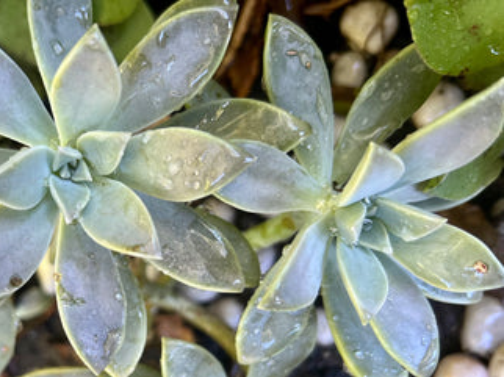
Along whichever side is longest, how long is the green leaf at pixel (301, 91)?
1. 0.02 meters
2. 0.04 meters

2.

the depth at the green leaf at pixel (301, 91)?
1. 0.24 meters
2. 0.13 meters
3. 0.07 meters
4. 0.04 meters

1.

